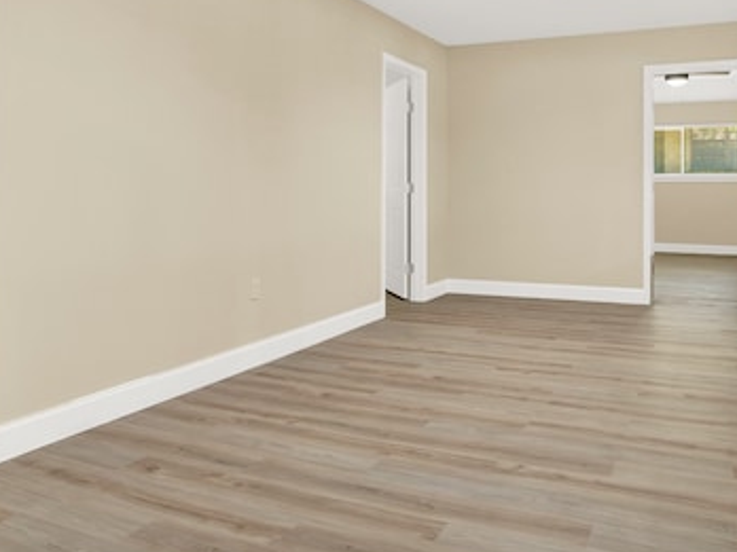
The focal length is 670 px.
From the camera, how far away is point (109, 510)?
2.33 metres

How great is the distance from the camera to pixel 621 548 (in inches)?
80.6

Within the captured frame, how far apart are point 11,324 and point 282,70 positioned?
7.74 ft

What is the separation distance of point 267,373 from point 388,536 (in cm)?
207

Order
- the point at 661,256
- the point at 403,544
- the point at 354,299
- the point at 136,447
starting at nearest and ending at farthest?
the point at 403,544 < the point at 136,447 < the point at 354,299 < the point at 661,256

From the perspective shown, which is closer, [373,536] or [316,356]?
[373,536]

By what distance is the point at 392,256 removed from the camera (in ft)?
23.6

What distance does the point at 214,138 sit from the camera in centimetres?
380

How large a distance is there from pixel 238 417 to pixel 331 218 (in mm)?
2092

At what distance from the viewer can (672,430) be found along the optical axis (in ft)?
9.97

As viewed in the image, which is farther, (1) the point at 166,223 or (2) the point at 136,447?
(1) the point at 166,223

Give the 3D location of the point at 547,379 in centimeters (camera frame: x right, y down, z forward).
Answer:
(103, 58, 390)

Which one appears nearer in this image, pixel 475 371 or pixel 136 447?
pixel 136 447

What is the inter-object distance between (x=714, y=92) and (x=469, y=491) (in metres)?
9.93

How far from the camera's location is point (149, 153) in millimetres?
3357

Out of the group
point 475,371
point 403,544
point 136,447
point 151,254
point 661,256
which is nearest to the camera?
point 403,544

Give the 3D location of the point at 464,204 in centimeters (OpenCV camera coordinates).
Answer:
(104, -79, 718)

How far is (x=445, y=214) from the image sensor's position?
7.21m

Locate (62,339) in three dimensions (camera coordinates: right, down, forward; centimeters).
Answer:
(-133, 27, 300)

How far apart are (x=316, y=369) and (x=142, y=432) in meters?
1.30

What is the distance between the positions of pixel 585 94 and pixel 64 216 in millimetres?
5193

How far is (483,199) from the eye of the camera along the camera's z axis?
708 cm

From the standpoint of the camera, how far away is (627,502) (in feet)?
7.71
